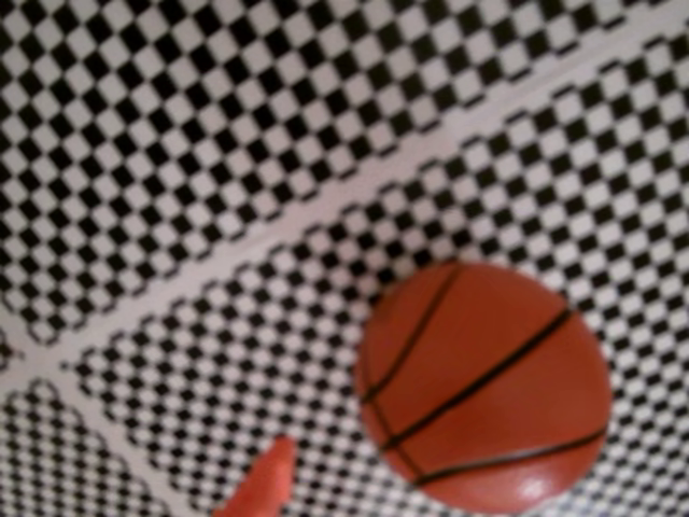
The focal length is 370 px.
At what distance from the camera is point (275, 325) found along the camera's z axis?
0.429ft

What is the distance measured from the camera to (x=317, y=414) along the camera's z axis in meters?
0.140

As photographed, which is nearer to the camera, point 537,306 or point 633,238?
point 537,306

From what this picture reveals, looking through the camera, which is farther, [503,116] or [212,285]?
[212,285]

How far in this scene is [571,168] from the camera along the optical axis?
10.9 cm

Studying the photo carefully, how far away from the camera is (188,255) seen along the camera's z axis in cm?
12.5

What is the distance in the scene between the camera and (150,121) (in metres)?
0.107

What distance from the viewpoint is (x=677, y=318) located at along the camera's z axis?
12.4 centimetres

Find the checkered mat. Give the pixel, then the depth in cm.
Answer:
[215,162], 11.0 cm

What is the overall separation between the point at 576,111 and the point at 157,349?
0.150 meters

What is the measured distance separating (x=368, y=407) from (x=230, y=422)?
85mm

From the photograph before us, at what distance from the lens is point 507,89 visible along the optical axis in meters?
0.101

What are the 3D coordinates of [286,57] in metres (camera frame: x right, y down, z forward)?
(-0.015, -0.055, 0.100)

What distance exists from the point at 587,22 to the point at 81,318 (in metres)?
0.177

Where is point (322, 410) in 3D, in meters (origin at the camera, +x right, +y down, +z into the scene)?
(-0.007, 0.055, 0.140)

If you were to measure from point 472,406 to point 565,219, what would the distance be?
0.073 m

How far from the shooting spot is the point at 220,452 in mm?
145

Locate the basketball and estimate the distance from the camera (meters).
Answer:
[482,386], 0.070 meters

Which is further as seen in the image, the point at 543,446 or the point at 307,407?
the point at 307,407
